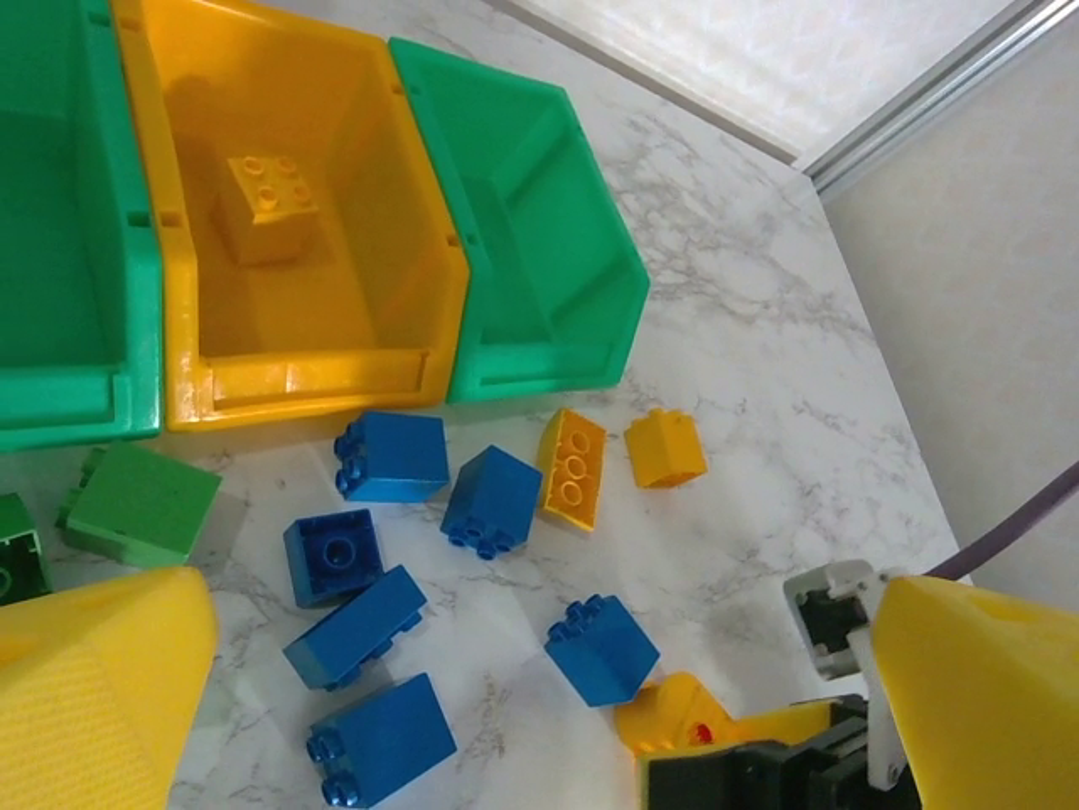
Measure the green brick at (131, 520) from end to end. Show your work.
Physical size ≈ 4.2 cm
Endpoints: (117, 561), (156, 452)
Size in the image = √((156 − 117)² + (561 − 452)²) = 116 px
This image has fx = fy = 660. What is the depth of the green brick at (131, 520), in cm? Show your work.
Depth = focal length × physical size ÷ size in the image = 660 × 4.2 ÷ 116 = 23.9 cm
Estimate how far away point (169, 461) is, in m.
0.236
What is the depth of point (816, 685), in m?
0.424
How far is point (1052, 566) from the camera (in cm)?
59.8
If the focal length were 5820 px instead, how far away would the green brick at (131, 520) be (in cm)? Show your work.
Depth = focal length × physical size ÷ size in the image = 5820 × 4.2 ÷ 116 = 210.7 cm
